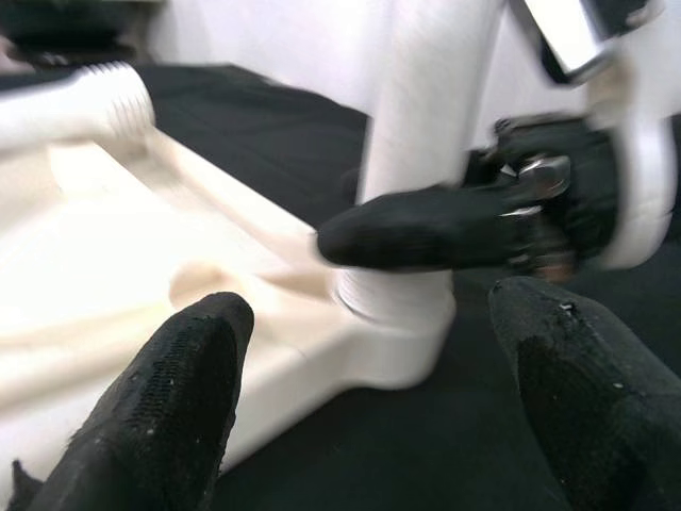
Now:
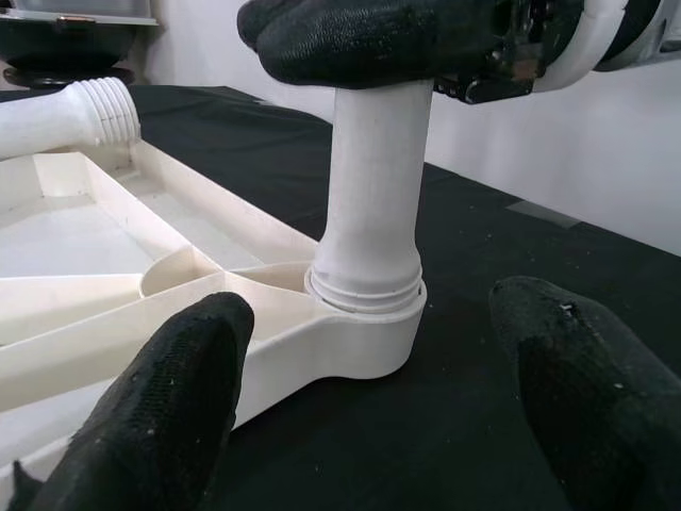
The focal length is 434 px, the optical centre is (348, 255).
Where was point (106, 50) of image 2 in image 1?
[108, 25]
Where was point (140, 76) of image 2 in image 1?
[143, 52]
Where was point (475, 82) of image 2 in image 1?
moved
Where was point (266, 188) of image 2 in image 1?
[280, 178]
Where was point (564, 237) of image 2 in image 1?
hidden
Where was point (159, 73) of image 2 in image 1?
[161, 49]
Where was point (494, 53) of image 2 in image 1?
moved
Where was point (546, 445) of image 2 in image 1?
on the gripper
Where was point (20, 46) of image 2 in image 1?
[20, 20]
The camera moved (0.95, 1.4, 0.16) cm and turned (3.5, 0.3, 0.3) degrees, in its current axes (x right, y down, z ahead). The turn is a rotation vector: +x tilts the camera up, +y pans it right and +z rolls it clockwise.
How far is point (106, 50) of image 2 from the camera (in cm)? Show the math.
In image 1: (108, 25)
Lens distortion: small
Corrected for the turn = (108, 25) rotated by (-3.5, -0.3, -0.3) degrees = (111, 59)
Shift in y = 59 - 50 = 9 px, too small to triangulate
Estimated depth ≈ 90.2 cm
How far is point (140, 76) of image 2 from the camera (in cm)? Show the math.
In image 1: (143, 52)
Lens distortion: small
Corrected for the turn = (143, 52) rotated by (-3.5, -0.3, -0.3) degrees = (145, 84)
Shift in y = 84 - 76 = 8 px, too small to triangulate
Estimated depth ≈ 103.7 cm
